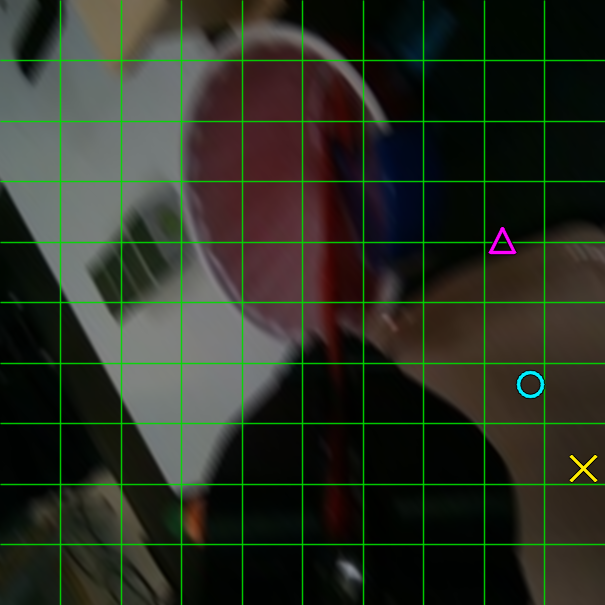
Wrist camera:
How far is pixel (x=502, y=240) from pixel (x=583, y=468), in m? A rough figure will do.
About 0.10 m, straight-line.
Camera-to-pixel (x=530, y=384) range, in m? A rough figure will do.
It's about 0.22 m away.
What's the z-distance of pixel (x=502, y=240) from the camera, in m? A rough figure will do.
Estimated at 0.21 m.
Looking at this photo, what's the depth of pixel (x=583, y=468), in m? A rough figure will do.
It's about 0.22 m away.
